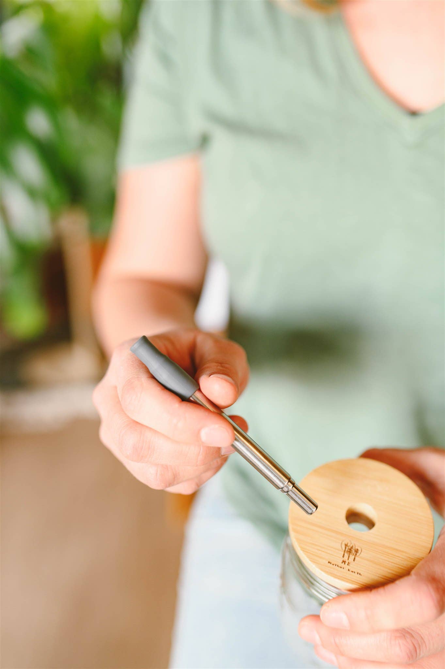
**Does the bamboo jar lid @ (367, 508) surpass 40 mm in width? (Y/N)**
Y

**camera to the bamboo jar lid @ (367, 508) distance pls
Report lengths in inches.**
Maybe 14.4 in.

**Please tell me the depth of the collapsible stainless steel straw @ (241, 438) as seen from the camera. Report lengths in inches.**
It's about 13.9 in away.

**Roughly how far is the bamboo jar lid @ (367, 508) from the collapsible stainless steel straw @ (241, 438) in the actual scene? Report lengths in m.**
The distance is about 0.075 m.

